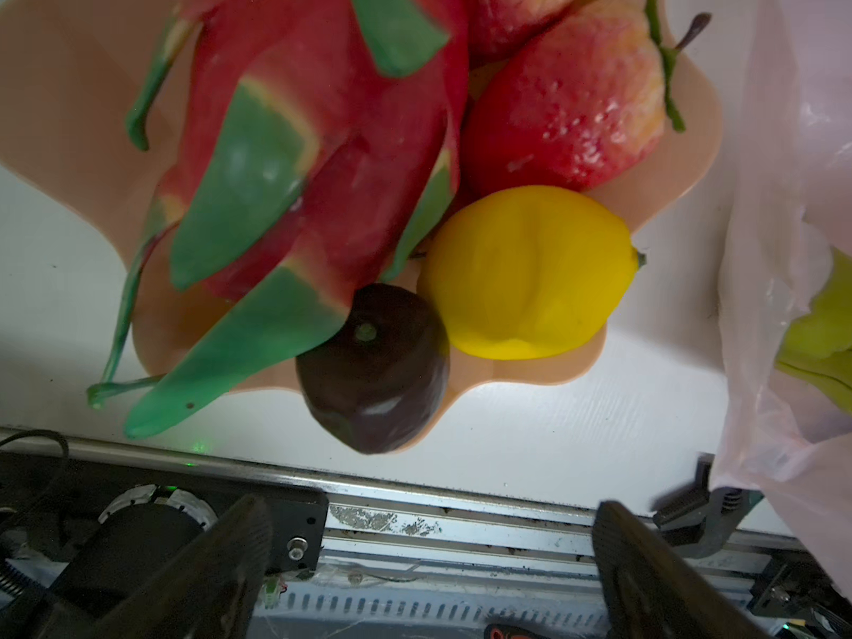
Carrying the lemon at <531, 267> to the dark purple round fruit at <375, 374> means a horizontal move to the left in the frame.
The answer for where the lemon is vertically in the image relative to the dark purple round fruit at <375, 374> is up.
